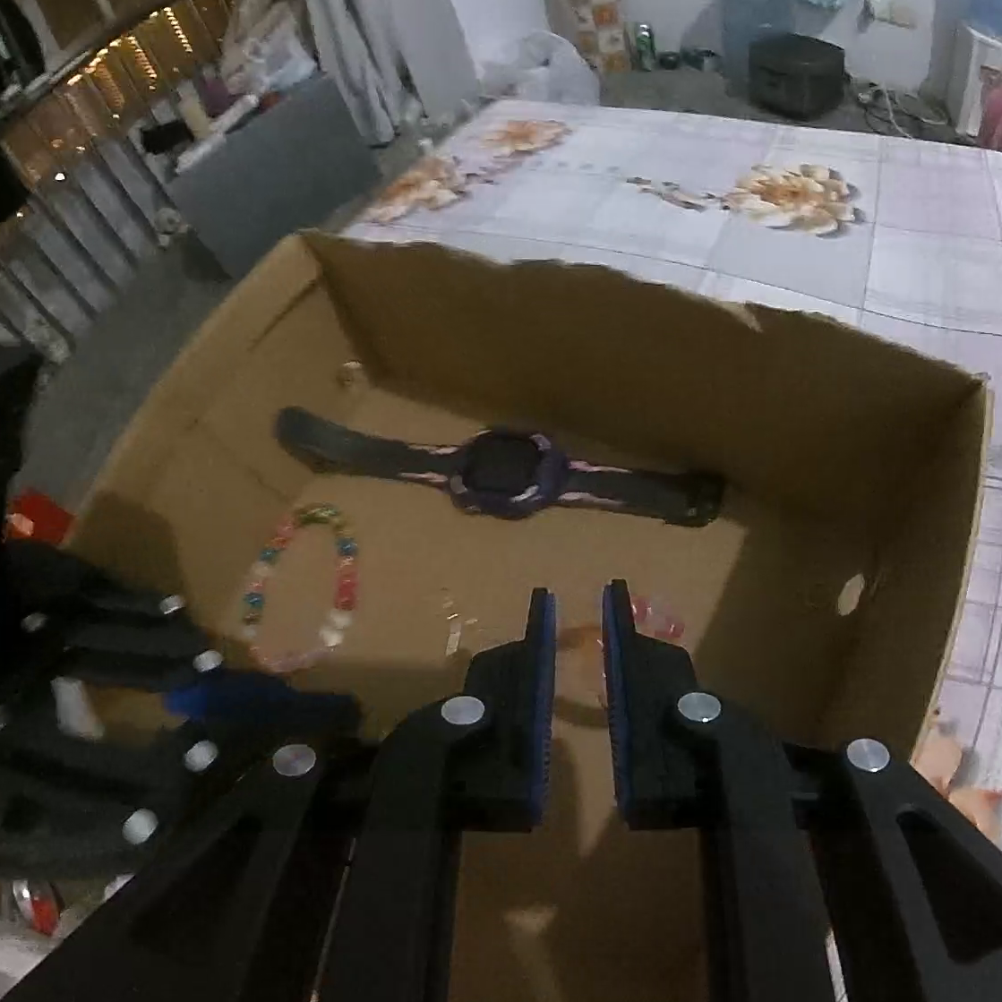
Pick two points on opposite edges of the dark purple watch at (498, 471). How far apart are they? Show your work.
Actual size: about 4.2 cm
Edge pixels: (493, 515), (503, 429)
Apparent size = sqrt((503 - 493)^2 + (515 - 429)^2) = 87 px
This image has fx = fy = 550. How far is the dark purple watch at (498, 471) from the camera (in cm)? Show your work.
Distance from the camera = focal length * actual size / apparent size = 550 * 4.2 / 87 = 26.6 cm
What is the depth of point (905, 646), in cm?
11.9
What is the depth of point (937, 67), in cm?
111.7
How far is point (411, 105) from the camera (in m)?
1.52
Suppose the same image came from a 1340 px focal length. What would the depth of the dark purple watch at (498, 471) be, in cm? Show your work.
Distance from the camera = focal length * actual size / apparent size = 1340 * 4.2 / 87 = 64.7 cm
